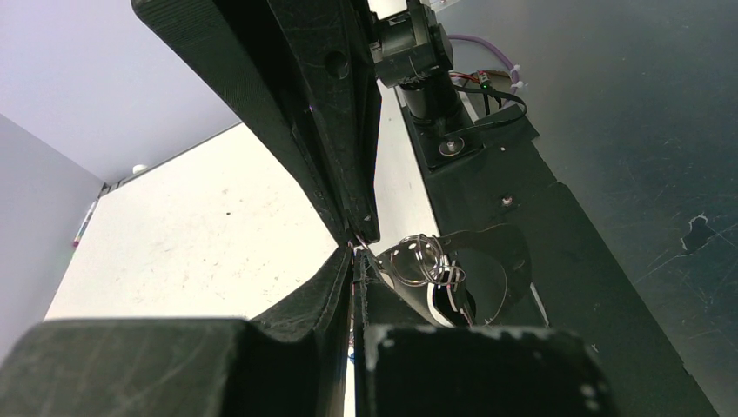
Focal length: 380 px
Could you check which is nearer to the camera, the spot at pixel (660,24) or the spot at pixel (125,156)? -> The spot at pixel (660,24).
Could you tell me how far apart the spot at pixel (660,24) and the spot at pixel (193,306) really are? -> 67.2 cm.
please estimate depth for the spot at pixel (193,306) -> 50.4 cm.
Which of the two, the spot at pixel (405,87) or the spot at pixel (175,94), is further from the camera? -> The spot at pixel (175,94).
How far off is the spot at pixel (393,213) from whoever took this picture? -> 44.2 cm.
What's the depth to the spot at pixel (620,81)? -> 40.9 cm.
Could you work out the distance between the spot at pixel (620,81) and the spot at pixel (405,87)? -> 23.7 cm.
